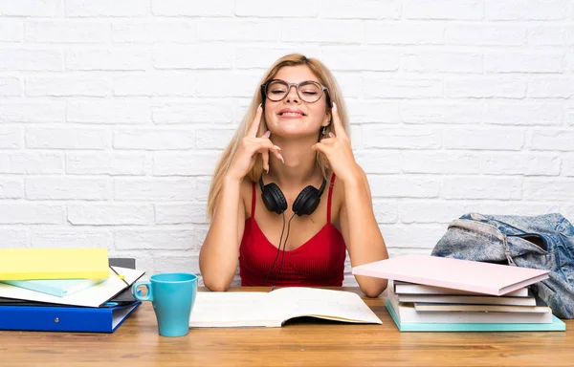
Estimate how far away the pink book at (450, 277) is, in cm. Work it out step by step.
Edges: (366, 264), (532, 284)
True size ~ 31.2 cm
Size in pixels = sqrt((532 - 366)**2 + (284 - 264)**2) = 167 px
Focal length ~ 600 px
Distance from the camera = focal length * true size / size in pixels = 600 * 31.2 / 167 = 112.1 cm
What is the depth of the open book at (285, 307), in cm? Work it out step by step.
Edges: (191, 311), (366, 305)
True size ~ 34.9 cm
Size in pixels = sqrt((366 - 191)**2 + (311 - 305)**2) = 175 px
Distance from the camera = focal length * true size / size in pixels = 600 * 34.9 / 175 = 119.7 cm
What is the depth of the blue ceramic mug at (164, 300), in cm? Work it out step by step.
Edges: (131, 290), (197, 290)
True size ~ 11.2 cm
Size in pixels = 197 - 131 = 66 px
Distance from the camera = focal length * true size / size in pixels = 600 * 11.2 / 66 = 101.8 cm
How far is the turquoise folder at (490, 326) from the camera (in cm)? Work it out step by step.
Edges: (387, 311), (566, 330)
True size ~ 33.1 cm
Size in pixels = sqrt((566 - 387)**2 + (330 - 311)**2) = 180 px
Distance from the camera = focal length * true size / size in pixels = 600 * 33.1 / 180 = 110.3 cm
